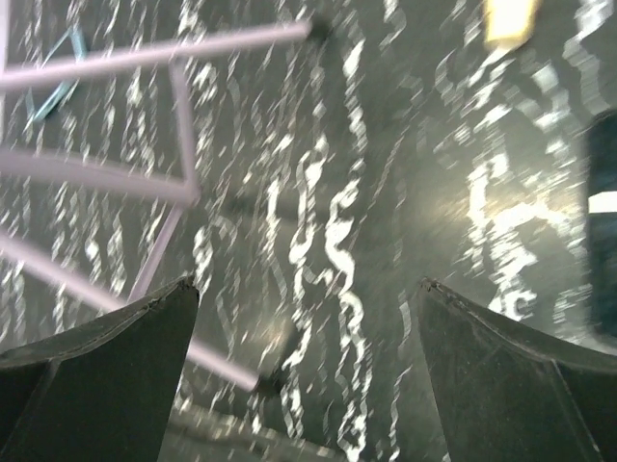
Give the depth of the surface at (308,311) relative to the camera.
Around 35.2 cm.

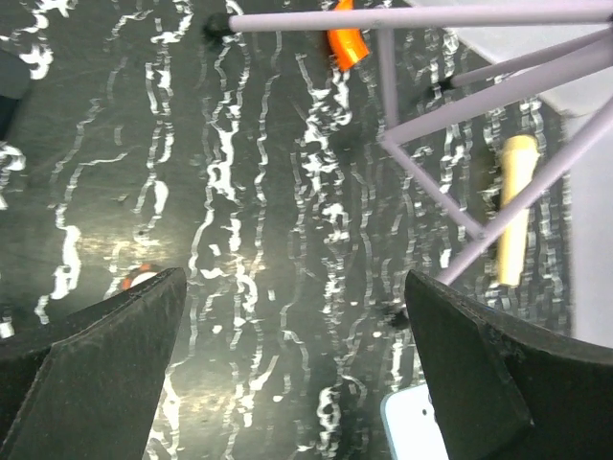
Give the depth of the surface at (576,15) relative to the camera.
Around 22.8 cm.

